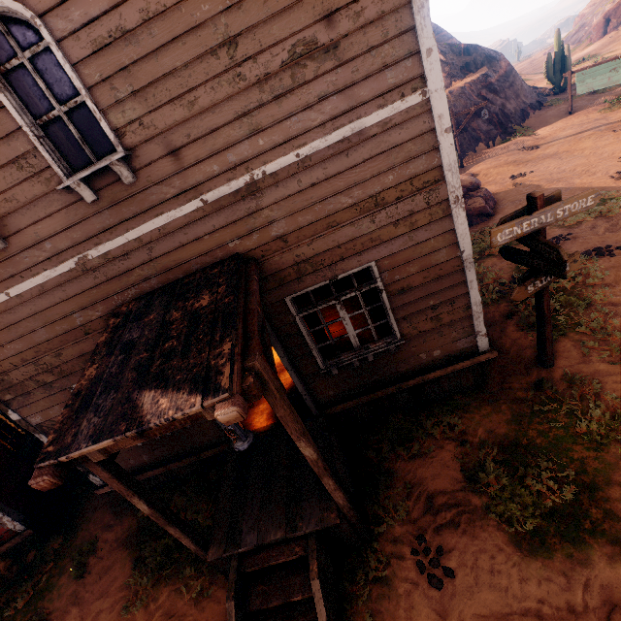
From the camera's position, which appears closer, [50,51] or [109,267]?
[109,267]

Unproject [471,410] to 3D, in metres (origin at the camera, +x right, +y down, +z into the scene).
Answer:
(2.88, 1.80, 5.56)

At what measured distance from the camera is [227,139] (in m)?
3.64

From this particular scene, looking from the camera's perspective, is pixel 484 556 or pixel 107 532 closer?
pixel 484 556

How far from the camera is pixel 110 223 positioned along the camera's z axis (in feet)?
13.1

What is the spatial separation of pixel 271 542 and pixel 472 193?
12.7 m

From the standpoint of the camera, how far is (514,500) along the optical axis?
4.27 meters

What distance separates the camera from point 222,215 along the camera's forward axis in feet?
13.3

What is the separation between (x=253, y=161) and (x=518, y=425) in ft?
18.4

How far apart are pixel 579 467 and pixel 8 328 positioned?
27.8ft

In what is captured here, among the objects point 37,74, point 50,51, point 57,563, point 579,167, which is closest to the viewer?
point 37,74

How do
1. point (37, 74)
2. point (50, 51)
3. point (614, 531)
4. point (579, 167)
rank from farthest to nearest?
point (579, 167) > point (50, 51) > point (614, 531) > point (37, 74)

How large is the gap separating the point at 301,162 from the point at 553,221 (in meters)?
3.59

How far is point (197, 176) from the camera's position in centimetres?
381

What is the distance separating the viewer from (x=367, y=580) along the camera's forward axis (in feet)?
13.9

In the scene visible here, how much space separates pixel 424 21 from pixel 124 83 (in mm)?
3231

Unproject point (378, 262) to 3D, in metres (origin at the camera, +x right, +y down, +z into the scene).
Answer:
(0.99, -0.69, 4.48)

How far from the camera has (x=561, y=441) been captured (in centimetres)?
460

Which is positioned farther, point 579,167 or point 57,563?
point 579,167

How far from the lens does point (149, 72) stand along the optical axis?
10.8 ft

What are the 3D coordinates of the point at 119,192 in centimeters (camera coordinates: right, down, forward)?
(-236, -146, 385)

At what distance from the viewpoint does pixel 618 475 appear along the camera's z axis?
4055 millimetres

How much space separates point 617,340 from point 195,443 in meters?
8.00
